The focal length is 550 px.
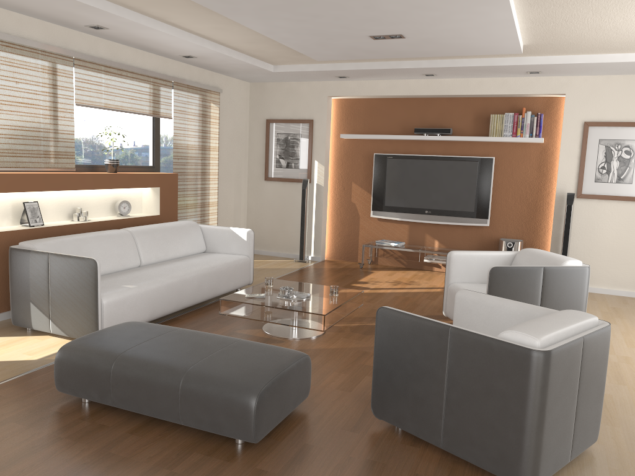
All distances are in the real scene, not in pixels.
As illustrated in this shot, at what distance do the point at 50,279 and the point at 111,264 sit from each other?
746 millimetres

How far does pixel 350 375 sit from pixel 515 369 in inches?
59.5

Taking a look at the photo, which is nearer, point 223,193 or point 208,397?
point 208,397

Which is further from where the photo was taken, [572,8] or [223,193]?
[223,193]

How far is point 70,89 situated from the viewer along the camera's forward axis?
506 centimetres

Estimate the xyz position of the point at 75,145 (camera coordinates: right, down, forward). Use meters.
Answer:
(-2.42, -0.93, 5.50)

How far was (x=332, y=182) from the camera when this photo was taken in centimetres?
794

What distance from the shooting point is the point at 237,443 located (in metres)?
2.71

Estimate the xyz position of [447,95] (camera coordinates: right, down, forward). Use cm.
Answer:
(166, -182, 702)

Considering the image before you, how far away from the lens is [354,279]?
6.73 m

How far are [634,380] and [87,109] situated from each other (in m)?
5.38

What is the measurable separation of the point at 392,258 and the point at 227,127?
9.41 feet

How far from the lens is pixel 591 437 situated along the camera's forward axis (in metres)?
2.70

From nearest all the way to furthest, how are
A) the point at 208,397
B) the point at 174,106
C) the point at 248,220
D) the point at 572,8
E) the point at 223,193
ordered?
the point at 208,397
the point at 572,8
the point at 174,106
the point at 223,193
the point at 248,220

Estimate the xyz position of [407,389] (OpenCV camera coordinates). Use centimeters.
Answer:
(45, 76, 276)

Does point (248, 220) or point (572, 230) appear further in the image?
point (248, 220)

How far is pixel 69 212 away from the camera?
539 centimetres

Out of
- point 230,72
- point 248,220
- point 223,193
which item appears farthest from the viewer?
point 248,220

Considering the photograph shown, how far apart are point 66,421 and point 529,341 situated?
2324 millimetres

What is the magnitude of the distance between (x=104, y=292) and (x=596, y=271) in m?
5.45

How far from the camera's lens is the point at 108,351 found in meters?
2.96

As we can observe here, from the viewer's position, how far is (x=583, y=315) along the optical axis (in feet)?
8.78

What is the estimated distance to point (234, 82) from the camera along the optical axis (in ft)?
25.0
